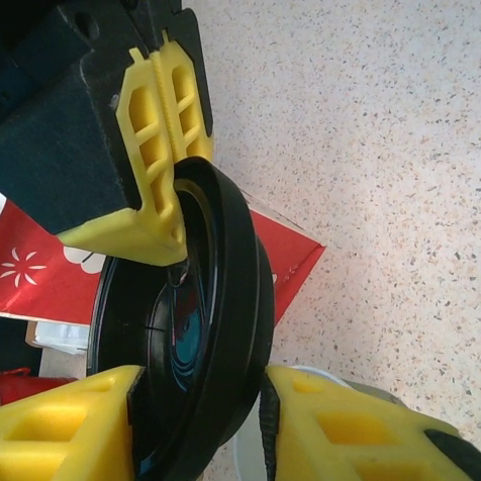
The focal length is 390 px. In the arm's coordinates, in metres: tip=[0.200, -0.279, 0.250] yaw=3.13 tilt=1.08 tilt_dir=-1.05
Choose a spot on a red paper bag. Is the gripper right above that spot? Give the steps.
Red paper bag: pixel (24, 273)
Spot straight below the gripper: (457, 398)
Gap right in the picture ≈ -0.136 m
Gap up in the picture ≈ 0.059 m
Picture right, in the arm's axes = (cos(yaw), sin(yaw)) = (cos(3.13), sin(3.13)) = (-1.000, 0.012)
Picture up, in the arm's axes = (-sin(yaw), cos(yaw)) = (-0.012, -1.000)
Move = gap right · picture right + gap up · picture up = -0.136 · (-1.000, 0.012) + 0.059 · (-0.012, -1.000) = (0.135, -0.061) m
Goal = tip + move = (0.200, -0.279) + (0.135, -0.061) = (0.335, -0.340) m
Length of the move = √(0.135² + (-0.061)²) = 0.148 m
Lined up (within 0.02 m)? 0.148 ≥ 0.02, so no
